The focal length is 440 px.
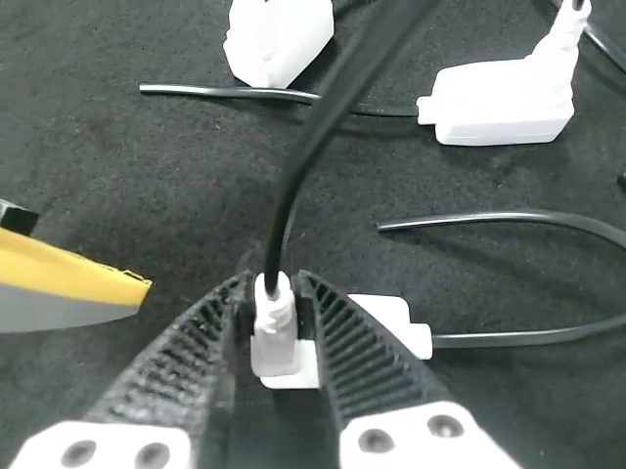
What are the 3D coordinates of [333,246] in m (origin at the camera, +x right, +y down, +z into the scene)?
(0.010, 0.007, 0.174)

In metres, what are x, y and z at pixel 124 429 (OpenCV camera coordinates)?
(-0.031, 0.034, 0.076)

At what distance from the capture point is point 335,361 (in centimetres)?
9.6

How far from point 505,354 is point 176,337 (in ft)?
0.364

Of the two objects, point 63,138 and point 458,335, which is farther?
point 63,138

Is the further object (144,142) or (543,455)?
(144,142)

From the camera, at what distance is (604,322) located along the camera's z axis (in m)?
0.152

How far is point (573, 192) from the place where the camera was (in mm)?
172

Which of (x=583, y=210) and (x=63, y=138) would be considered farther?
(x=63, y=138)

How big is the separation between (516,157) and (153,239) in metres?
0.152

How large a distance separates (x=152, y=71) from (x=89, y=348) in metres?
0.134

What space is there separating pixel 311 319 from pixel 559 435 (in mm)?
91

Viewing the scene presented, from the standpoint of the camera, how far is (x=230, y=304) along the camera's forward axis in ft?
0.377

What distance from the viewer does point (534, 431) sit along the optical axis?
14.2 cm

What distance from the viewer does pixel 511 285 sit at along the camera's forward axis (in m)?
0.161

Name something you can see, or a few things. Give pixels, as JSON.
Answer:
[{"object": "white block", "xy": [390, 328]}]

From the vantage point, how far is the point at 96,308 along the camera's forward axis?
0.131 m

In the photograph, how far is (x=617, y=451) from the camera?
137 mm
